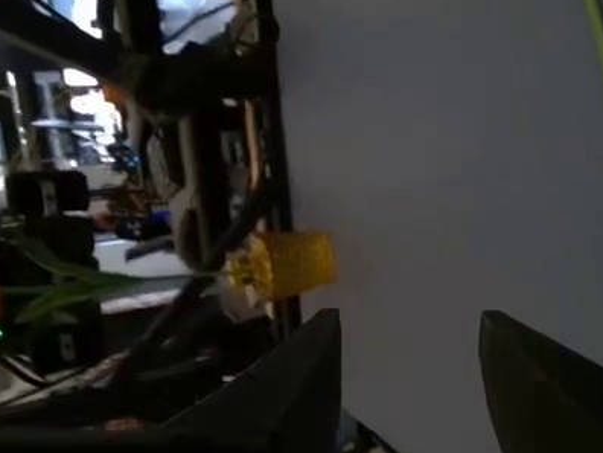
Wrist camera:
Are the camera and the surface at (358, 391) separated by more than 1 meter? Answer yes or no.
No.
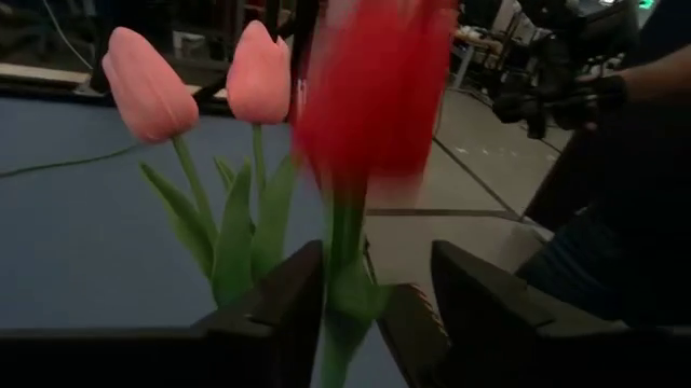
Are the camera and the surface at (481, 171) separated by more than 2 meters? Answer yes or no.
Yes.
